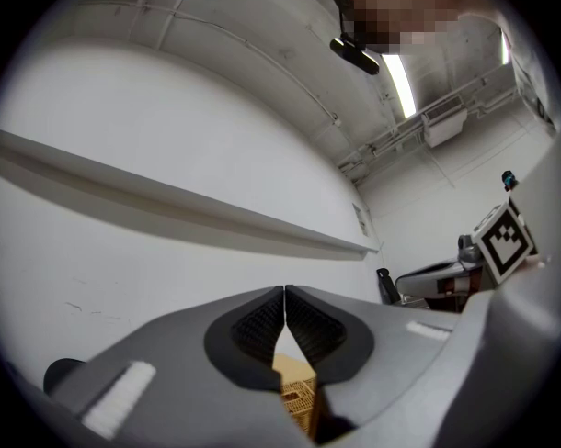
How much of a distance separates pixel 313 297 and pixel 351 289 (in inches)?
65.63

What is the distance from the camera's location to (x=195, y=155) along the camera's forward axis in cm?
54.1

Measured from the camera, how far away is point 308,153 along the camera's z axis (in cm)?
159.7

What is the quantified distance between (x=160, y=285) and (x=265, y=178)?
0.759m

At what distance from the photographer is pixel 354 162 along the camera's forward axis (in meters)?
2.364

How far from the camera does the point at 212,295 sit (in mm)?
535

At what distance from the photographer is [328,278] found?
1.167 meters

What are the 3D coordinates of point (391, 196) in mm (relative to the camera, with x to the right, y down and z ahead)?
(2306, -569, 2395)

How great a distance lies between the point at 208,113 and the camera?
69.2cm

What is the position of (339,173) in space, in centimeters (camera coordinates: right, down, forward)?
(111.6, -95.5, 238.4)

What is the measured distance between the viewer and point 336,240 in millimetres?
1258

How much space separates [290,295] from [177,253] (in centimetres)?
60.2

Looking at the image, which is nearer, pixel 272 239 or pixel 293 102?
pixel 272 239

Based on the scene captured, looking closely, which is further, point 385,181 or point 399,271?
point 385,181

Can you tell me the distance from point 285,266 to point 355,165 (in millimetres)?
2554

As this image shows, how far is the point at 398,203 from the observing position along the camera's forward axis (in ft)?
7.415

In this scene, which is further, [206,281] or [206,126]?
[206,126]

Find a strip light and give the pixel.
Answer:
(401, 83)
